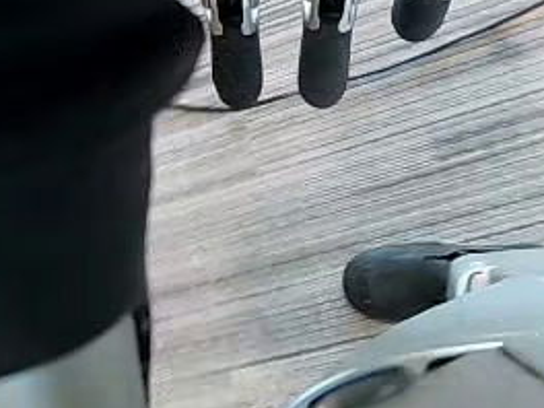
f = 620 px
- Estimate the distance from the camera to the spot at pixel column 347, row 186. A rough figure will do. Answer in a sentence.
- The camera is 58 centimetres from the spot at pixel column 347, row 186.
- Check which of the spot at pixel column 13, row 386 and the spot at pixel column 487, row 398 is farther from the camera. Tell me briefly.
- the spot at pixel column 487, row 398
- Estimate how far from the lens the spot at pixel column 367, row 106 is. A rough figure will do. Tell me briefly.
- I'd estimate 58 centimetres.
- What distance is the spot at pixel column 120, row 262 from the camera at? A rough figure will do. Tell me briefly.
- It's about 6 centimetres away.
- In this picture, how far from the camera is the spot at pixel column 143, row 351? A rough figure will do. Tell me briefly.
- 7 centimetres, roughly.
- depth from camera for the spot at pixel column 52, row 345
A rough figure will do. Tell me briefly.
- Approximately 6 centimetres.
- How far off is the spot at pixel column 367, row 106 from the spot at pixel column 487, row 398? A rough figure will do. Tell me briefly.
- About 50 centimetres apart.
